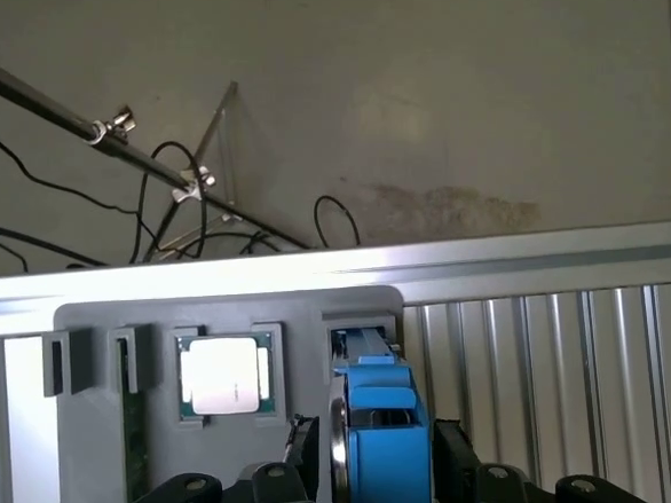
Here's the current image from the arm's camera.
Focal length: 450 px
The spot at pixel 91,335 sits 10.3 inches from the camera.
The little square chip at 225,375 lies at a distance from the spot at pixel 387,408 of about 6.0 inches.
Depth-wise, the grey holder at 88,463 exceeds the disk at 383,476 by 5.7 inches.
